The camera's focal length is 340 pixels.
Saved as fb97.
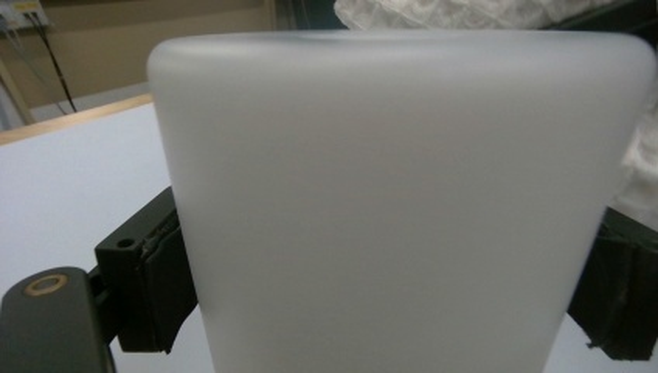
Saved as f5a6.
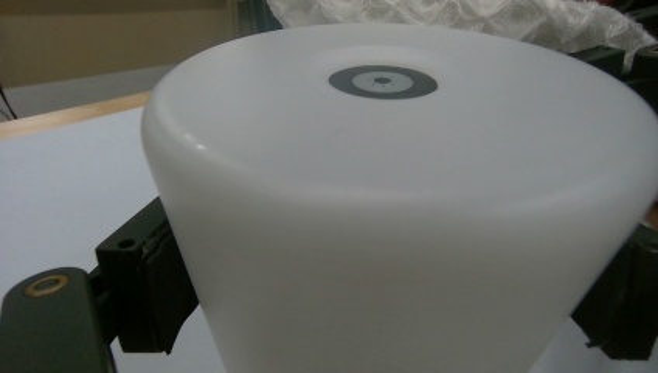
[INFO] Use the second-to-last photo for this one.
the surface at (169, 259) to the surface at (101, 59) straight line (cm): 158.8
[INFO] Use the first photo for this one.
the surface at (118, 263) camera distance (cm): 6.5
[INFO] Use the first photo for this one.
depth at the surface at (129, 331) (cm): 7.1
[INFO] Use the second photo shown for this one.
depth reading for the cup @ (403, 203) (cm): 4.1
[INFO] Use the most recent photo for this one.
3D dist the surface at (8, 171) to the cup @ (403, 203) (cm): 35.4
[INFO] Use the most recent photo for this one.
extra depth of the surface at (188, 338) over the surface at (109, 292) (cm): 10.8
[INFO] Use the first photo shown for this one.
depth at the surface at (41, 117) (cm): 126.3
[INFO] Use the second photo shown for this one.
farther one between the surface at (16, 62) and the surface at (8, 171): surface at (16, 62)
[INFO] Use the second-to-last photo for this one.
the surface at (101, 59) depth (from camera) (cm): 130.8
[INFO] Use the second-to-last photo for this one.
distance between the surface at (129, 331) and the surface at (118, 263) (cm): 1.6
